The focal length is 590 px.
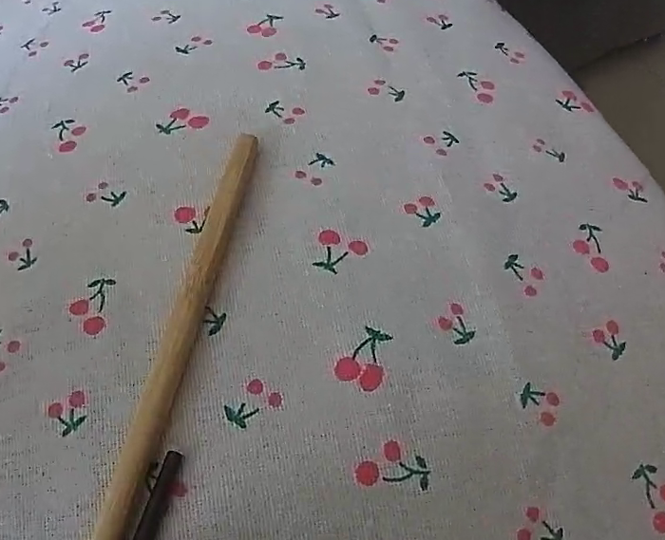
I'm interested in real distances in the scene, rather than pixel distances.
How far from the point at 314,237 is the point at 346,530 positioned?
8.1 cm

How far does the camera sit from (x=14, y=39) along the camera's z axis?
22.9cm

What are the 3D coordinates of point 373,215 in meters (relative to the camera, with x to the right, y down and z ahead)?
(0.012, -0.016, 0.174)

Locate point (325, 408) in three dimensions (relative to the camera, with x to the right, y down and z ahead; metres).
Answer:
(-0.002, 0.033, 0.139)

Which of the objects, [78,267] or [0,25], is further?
[0,25]

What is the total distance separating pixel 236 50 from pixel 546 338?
15.3 cm

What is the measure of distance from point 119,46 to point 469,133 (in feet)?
0.459

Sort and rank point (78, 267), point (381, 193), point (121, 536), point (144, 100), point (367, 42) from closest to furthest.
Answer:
1. point (121, 536)
2. point (78, 267)
3. point (381, 193)
4. point (144, 100)
5. point (367, 42)

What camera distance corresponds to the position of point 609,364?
151mm

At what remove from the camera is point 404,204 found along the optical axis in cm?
17.7

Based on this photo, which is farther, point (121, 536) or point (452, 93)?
point (452, 93)

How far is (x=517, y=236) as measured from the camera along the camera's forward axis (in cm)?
17.4

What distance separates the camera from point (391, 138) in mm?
194

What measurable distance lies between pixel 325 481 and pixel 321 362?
1.21 inches

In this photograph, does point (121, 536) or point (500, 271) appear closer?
point (121, 536)

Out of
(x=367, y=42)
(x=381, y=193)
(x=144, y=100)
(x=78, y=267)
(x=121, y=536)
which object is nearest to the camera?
(x=121, y=536)

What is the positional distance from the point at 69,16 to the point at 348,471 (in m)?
0.233

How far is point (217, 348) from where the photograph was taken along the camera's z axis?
0.146 m

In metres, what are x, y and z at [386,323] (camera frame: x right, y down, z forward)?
(0.014, 0.013, 0.153)

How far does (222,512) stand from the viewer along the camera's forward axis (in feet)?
0.400

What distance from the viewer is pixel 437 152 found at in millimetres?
192

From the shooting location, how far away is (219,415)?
13.6cm
